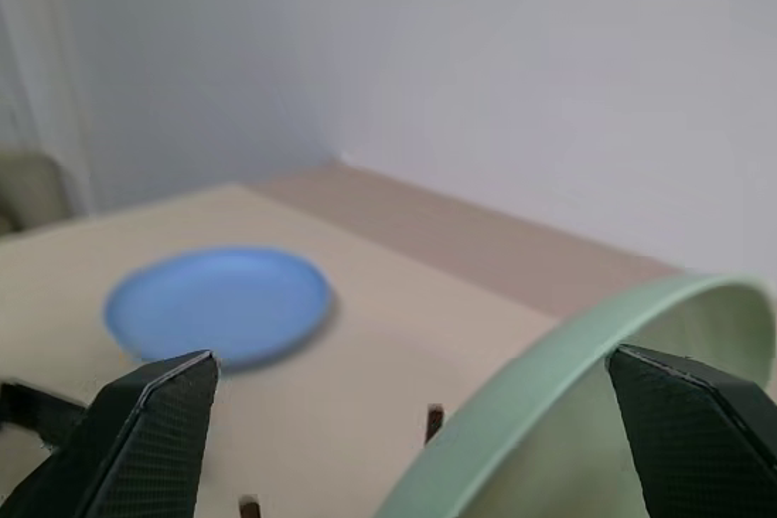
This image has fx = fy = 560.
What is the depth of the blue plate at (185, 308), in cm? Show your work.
Actual size ~ 18.7 cm
Edge pixels: (105, 308), (329, 308)
Size in pixels = 329 - 105 = 224 px
Depth = focal length * actual size / size in pixels = 560 * 18.7 / 224 = 46.8 cm
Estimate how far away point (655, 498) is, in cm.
8.6
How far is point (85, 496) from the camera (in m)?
0.059
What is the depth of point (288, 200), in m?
0.772
